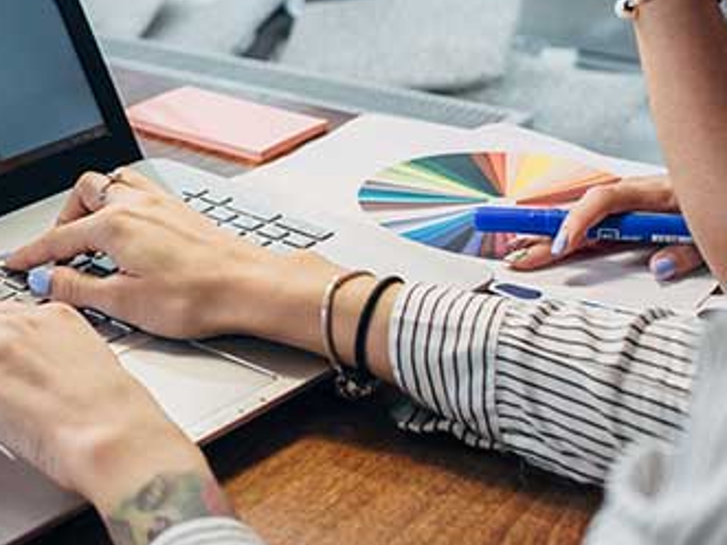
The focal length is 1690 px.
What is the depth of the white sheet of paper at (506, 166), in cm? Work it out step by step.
Opposite edges: (288, 214), (706, 271)
Real span ≈ 28.4 cm
Span in the image = √((706 − 288)² + (271 − 214)²) = 422 px
Distance = focal length × real span / span in the image = 1690 × 28.4 / 422 = 113.7 cm
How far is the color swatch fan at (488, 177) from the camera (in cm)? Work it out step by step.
Opposite edges: (365, 179), (590, 187)
Real span ≈ 15.3 cm
Span in the image = √((590 − 365)² + (187 − 179)²) = 225 px
Distance = focal length × real span / span in the image = 1690 × 15.3 / 225 = 114.9 cm
